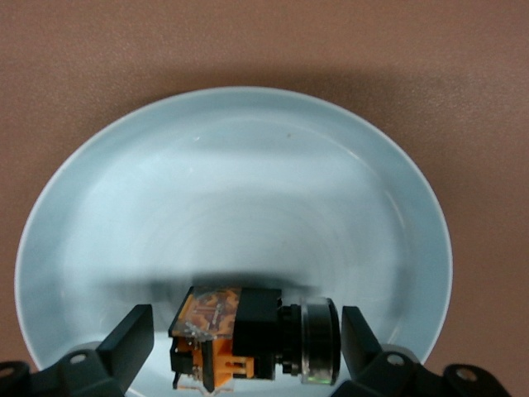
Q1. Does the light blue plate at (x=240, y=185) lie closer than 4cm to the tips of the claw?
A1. no

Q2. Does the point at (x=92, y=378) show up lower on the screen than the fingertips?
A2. yes

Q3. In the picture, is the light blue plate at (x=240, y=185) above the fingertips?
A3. yes

